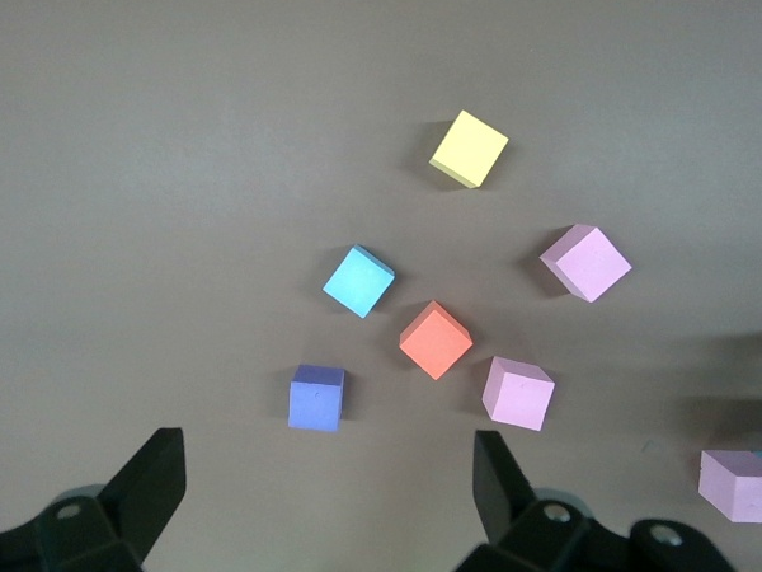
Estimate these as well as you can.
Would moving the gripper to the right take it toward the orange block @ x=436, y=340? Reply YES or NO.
YES.
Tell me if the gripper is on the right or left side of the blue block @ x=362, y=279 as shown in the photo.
Left.
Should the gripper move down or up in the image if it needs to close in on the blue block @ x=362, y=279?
Up.
